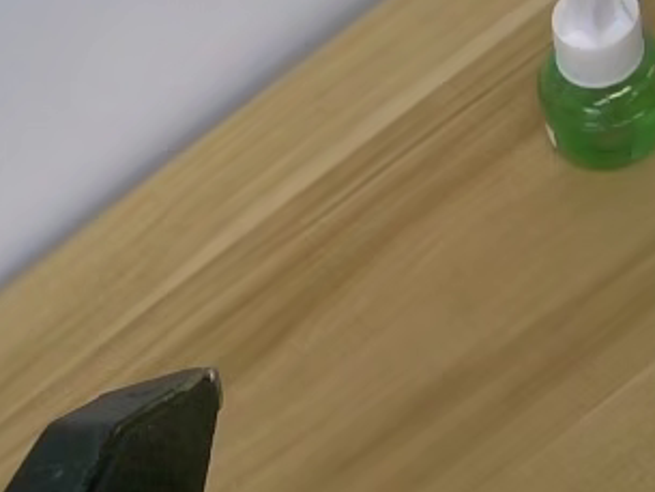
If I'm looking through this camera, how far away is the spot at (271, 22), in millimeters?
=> 322 millimeters
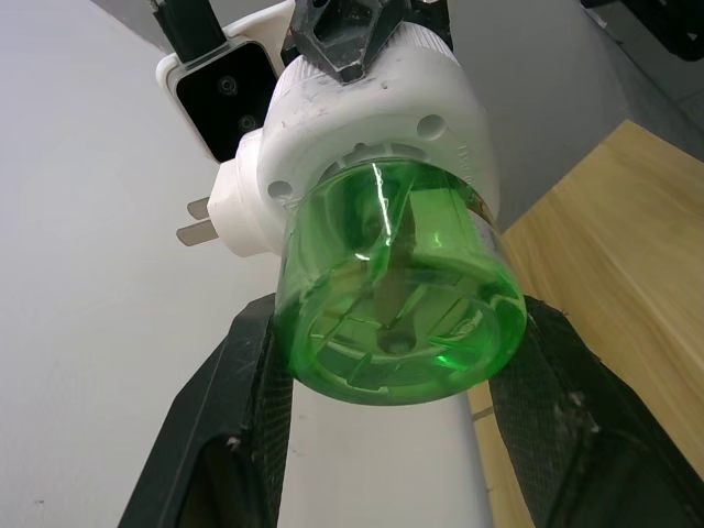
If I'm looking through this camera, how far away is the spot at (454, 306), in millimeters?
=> 69 millimeters
